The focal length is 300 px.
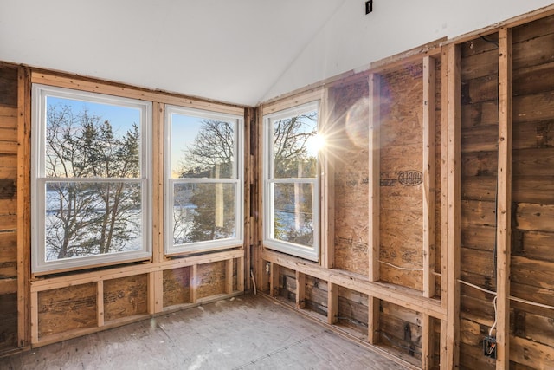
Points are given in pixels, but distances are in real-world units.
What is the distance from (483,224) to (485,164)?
1.39 feet

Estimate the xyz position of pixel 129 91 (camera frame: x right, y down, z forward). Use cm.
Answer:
(-154, -97, 317)

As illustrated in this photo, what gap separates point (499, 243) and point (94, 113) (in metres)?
3.63

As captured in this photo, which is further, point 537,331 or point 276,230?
point 276,230

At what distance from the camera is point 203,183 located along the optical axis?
374 centimetres

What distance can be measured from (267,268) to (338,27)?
291 centimetres

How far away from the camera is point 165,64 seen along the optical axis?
3.03 metres

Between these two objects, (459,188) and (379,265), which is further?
(379,265)

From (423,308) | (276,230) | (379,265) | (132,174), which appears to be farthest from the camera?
(276,230)

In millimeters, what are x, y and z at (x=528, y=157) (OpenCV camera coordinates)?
(1596, -176, 1929)

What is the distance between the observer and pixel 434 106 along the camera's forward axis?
7.70 feet

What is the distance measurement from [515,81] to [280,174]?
243cm

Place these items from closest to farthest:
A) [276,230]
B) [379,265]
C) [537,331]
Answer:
[537,331] → [379,265] → [276,230]

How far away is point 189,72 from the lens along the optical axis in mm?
3203

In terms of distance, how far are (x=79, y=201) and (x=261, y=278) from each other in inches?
91.4

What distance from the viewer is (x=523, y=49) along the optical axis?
194 centimetres

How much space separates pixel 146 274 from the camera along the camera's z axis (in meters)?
3.35

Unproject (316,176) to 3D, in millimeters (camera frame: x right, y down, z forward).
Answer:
(425, -93, 3281)

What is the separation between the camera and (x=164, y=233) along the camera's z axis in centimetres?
342

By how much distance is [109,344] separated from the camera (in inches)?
109

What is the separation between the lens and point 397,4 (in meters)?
2.43

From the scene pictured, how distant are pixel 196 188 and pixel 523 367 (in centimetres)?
329

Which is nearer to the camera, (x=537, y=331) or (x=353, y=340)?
(x=537, y=331)
